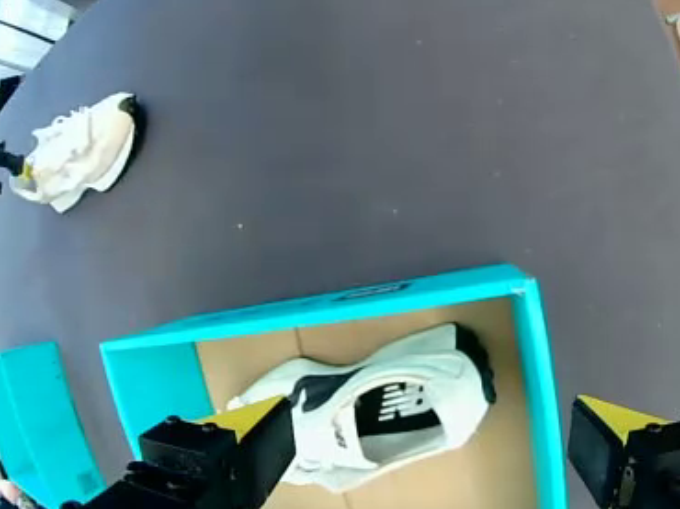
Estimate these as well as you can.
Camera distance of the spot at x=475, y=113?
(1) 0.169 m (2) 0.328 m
(2) 0.328 m
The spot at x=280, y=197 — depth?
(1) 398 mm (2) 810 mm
(1) 398 mm
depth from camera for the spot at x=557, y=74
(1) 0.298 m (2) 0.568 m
(1) 0.298 m
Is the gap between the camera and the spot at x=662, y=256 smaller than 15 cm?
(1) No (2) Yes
(1) No
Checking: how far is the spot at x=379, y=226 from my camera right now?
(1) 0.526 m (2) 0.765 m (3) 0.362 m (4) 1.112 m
(3) 0.362 m
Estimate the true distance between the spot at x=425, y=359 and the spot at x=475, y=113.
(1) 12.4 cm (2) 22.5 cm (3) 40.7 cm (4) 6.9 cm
(2) 22.5 cm
